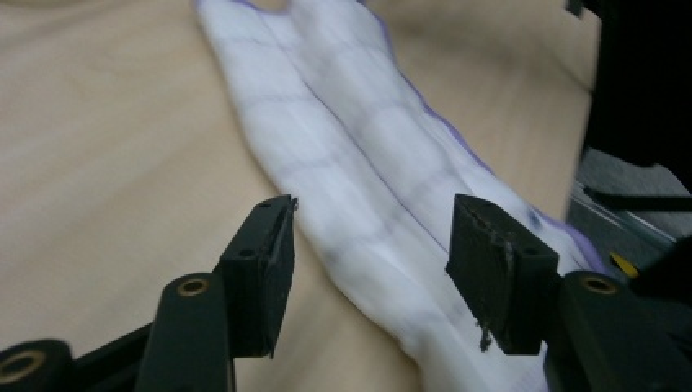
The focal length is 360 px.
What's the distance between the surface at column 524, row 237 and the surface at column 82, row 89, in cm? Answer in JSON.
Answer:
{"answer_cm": 20.5}
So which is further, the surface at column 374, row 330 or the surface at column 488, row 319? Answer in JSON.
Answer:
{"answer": "surface at column 374, row 330"}
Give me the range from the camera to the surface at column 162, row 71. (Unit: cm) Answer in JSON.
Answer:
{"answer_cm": 19.4}
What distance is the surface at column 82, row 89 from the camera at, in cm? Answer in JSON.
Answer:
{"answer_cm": 17.4}
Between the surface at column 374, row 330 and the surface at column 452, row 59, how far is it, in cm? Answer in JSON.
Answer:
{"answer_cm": 22.7}
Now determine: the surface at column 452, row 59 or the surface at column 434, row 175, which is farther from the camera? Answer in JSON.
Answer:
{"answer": "surface at column 452, row 59"}
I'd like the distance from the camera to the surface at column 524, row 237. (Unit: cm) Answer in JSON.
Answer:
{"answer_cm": 7.7}
